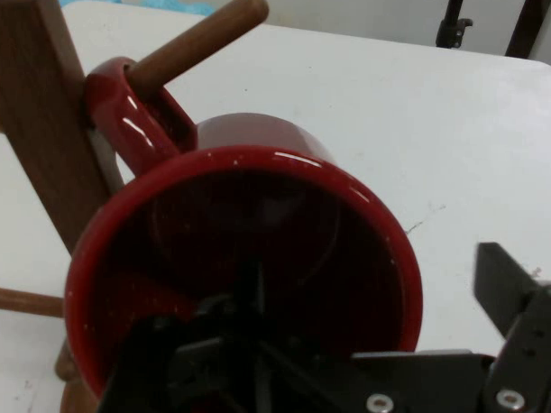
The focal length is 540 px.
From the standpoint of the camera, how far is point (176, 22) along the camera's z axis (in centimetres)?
66.0

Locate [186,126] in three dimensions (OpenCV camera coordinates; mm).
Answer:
(-33, -30, 203)

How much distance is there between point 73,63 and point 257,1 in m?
0.054

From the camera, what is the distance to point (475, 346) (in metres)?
0.396

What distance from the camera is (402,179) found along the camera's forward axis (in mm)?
501

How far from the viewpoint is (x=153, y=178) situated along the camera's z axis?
13.9 centimetres

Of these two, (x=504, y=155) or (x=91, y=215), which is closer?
(x=91, y=215)

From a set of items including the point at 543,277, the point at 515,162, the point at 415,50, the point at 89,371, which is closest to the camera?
the point at 89,371

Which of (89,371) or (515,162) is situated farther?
(515,162)

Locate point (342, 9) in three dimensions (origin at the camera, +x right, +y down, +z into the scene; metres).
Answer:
(0.128, -0.379, 1.051)

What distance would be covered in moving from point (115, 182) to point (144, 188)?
5.7 centimetres

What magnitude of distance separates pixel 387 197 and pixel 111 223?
37.4 centimetres

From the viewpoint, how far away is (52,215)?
18.7 centimetres

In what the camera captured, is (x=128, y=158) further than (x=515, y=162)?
No

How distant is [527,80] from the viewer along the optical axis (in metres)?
0.590

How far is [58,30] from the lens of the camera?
5.65 inches

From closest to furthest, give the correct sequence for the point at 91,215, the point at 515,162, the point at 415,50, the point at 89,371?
1. the point at 89,371
2. the point at 91,215
3. the point at 515,162
4. the point at 415,50

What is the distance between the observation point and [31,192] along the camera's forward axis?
19.54 inches

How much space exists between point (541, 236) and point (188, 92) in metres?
0.368

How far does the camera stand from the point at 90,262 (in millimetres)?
146

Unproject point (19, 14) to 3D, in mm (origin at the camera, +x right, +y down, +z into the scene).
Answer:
(-61, -45, 130)

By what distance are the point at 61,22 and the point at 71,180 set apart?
0.050 metres

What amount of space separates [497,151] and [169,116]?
0.408m
